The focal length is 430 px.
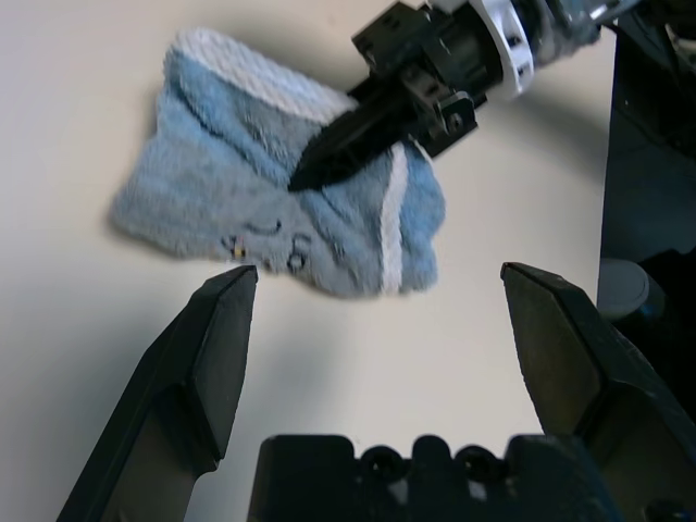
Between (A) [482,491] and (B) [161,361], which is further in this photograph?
(B) [161,361]

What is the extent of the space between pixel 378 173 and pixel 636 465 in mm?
203

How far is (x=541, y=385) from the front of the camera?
0.10m

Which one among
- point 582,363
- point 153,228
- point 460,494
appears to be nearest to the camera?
point 460,494

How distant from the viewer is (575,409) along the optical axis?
83mm

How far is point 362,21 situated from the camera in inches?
12.95

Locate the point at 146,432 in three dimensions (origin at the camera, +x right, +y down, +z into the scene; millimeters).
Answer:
(-34, 28, 72)

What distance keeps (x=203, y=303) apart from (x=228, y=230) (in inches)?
5.06

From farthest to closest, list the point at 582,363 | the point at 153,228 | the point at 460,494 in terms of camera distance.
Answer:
the point at 153,228, the point at 582,363, the point at 460,494

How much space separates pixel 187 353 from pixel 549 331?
7.7 cm

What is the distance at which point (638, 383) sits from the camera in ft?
0.24

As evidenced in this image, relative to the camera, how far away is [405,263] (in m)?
0.26

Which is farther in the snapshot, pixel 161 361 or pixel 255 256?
pixel 255 256

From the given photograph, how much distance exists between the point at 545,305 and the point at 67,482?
176 mm

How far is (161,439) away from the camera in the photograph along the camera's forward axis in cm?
7.6

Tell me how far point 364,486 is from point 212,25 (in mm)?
299

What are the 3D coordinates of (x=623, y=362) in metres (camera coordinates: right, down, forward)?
(0.049, 0.018, 0.076)

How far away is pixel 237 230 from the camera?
0.22 metres

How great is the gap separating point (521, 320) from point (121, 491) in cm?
9.4

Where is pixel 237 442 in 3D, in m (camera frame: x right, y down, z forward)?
(-0.048, 0.078, 0.187)

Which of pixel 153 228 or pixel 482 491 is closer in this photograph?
pixel 482 491

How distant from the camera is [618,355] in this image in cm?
7.8

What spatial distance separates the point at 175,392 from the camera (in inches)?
3.09
